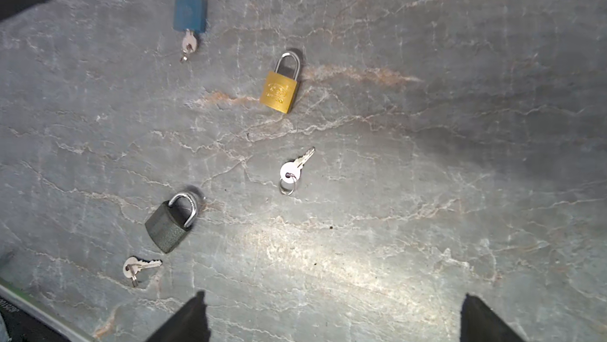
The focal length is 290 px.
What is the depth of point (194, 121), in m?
0.252
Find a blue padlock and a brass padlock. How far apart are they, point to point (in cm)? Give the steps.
Blue padlock: pixel (190, 5), depth ≈ 24.0 cm
Brass padlock: pixel (280, 86), depth ≈ 22.0 cm
Difference in the image plane ≈ 10.1 cm
Depth difference = 24.0 - 22.0 = 2.0 cm
Straight-line distance = √(difference in the image plane² + depth difference²) = √(10.1² + 2.0²) = 10.3 cm
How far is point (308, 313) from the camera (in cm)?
22.9
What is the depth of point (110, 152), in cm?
27.6
